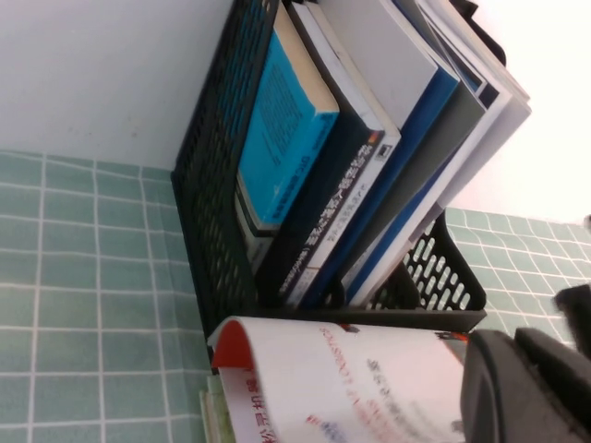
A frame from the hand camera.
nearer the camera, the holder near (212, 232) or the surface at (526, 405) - The surface at (526, 405)
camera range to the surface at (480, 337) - 109 millimeters
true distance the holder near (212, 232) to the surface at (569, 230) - 734 millimeters
